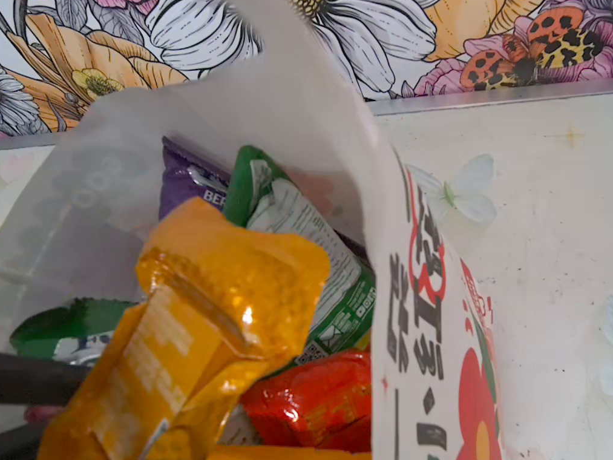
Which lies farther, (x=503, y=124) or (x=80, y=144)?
(x=503, y=124)

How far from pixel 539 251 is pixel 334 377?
0.296 meters

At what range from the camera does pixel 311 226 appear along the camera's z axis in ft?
0.584

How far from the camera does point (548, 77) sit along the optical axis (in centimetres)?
46.8

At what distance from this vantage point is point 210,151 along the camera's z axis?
0.194 meters

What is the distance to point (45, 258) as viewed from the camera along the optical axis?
204mm

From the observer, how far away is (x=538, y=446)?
0.278m

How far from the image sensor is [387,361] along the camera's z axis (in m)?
0.084

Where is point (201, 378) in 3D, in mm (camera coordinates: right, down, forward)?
(-24, 34, 100)

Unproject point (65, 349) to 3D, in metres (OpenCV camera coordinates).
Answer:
(-0.079, 0.039, 0.150)

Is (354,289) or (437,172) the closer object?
(354,289)

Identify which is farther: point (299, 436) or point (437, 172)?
point (437, 172)

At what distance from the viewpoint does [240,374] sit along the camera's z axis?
9.9 cm

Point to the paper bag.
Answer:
[438,339]

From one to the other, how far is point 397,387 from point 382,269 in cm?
2.5

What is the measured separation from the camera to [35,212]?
0.657 ft

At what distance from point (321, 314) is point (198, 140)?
0.088 m

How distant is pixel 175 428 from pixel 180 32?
49.5 cm
